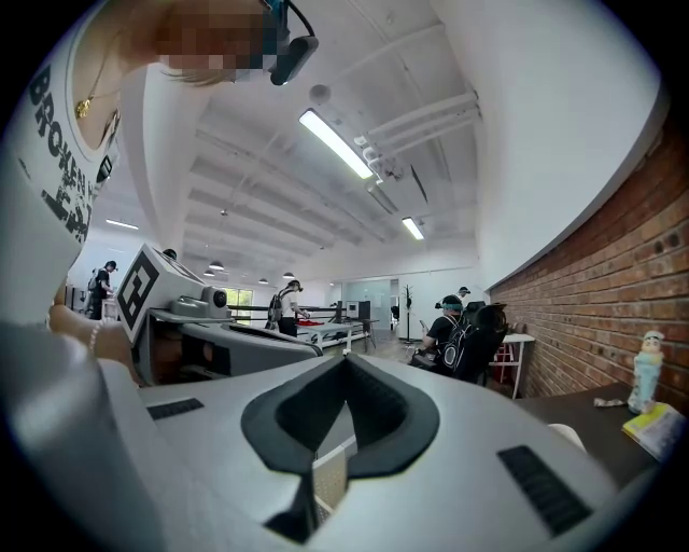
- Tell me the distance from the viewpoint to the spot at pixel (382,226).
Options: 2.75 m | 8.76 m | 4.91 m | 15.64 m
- 4.91 m
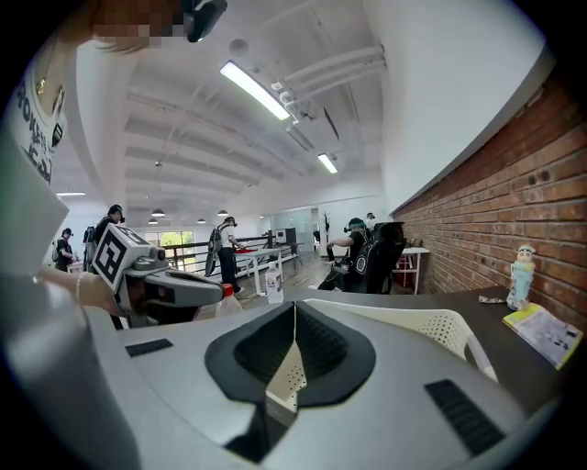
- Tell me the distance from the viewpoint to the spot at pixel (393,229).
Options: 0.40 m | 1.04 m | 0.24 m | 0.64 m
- 1.04 m
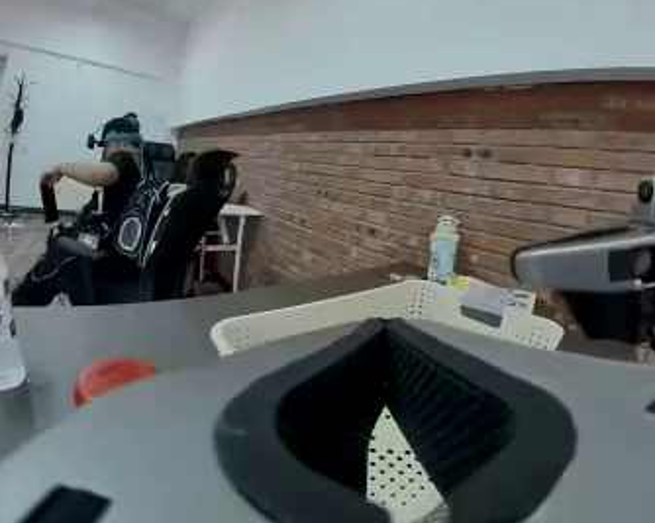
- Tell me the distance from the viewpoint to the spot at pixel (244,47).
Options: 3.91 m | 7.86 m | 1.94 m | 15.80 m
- 1.94 m
